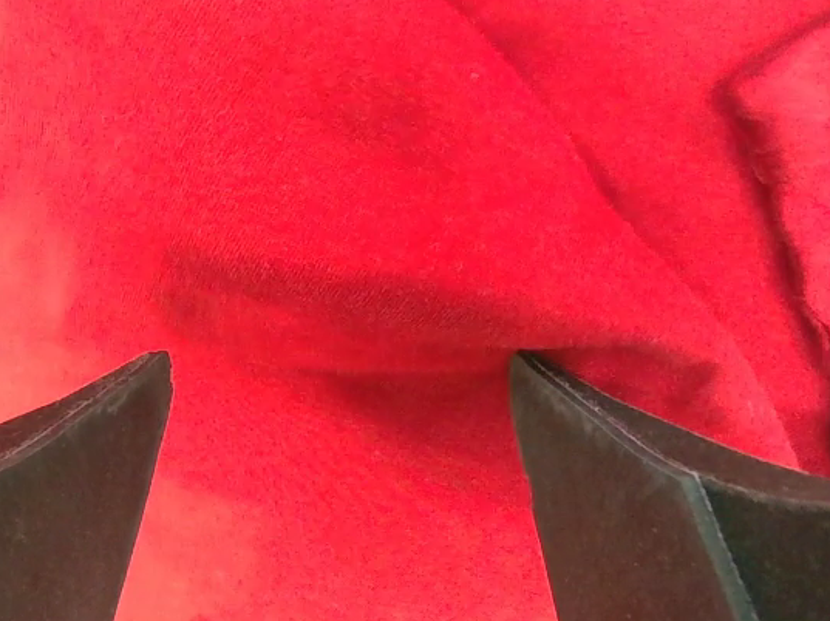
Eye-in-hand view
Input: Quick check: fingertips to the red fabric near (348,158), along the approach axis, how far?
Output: The red fabric: 3.3 cm.
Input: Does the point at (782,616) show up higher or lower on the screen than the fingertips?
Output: In the 2D image, the point at (782,616) appears lower than the fingertips.
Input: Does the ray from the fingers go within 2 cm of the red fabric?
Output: no
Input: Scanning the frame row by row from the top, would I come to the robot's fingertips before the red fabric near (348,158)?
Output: No.
